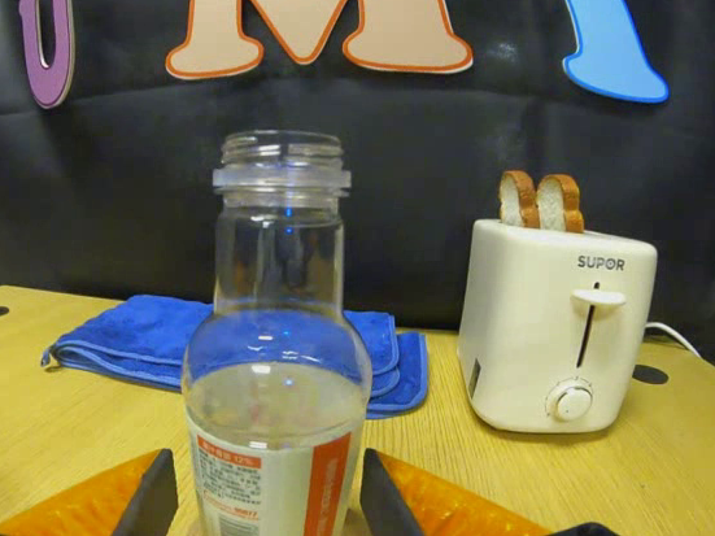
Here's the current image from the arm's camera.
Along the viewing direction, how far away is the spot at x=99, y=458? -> 187 millimeters
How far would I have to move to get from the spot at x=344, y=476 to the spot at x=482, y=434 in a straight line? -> 186 millimeters
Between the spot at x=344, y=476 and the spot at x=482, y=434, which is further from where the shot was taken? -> The spot at x=482, y=434
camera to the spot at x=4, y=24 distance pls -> 345 millimeters
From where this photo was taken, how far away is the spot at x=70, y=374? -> 285 millimeters
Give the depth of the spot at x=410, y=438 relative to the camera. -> 252 millimeters
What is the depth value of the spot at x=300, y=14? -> 366 millimeters
